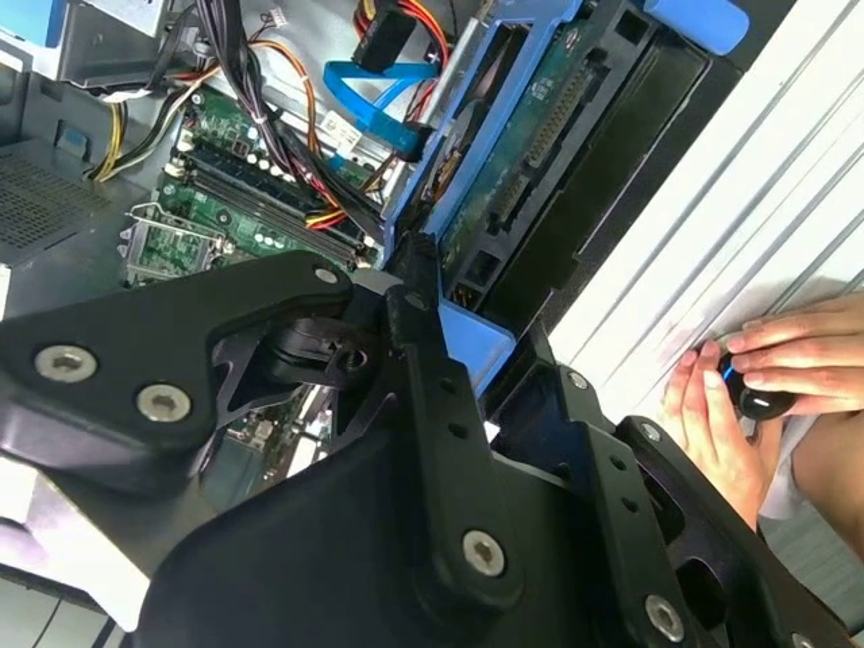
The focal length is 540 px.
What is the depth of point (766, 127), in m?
0.381
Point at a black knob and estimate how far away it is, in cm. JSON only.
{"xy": [760, 405], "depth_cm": 42.8}
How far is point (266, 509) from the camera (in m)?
0.064
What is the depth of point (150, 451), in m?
0.061
